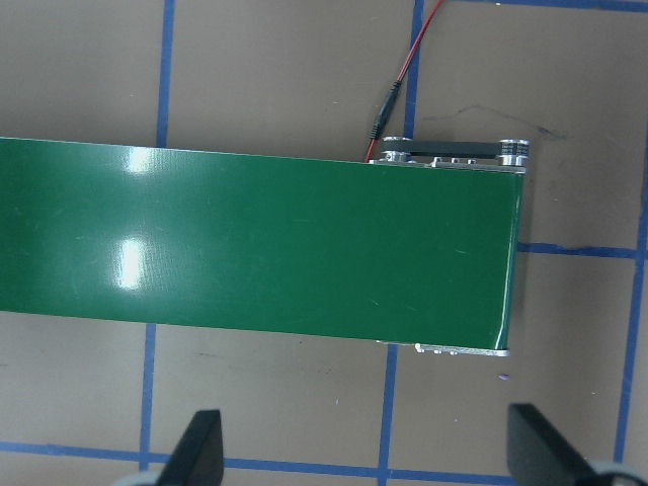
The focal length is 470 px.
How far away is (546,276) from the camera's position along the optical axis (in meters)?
0.465

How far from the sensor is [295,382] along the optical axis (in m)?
0.474

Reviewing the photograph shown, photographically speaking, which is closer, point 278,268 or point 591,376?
point 278,268

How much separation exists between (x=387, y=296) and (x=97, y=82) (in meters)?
0.348

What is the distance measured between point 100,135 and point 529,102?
1.378ft

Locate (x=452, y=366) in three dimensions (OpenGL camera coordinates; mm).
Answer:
(125, -125, -471)

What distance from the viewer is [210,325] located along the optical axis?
0.409 m

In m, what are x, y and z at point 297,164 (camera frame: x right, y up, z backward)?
(-0.026, 0.066, -0.397)

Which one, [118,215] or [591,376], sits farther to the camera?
[591,376]

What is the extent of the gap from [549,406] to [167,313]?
1.260 feet

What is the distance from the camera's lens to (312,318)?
0.405m

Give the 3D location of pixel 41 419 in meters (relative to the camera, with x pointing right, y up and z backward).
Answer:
(-0.296, -0.183, -0.479)

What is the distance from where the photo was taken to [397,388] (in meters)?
0.473

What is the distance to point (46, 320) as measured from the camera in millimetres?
473

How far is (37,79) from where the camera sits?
458 mm

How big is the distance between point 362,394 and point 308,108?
0.290 meters

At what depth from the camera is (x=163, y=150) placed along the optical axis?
0.398 metres

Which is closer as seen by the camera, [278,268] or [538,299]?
[278,268]

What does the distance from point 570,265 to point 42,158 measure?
49.8 cm

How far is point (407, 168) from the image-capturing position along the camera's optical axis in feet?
1.293

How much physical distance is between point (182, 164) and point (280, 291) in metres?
0.137
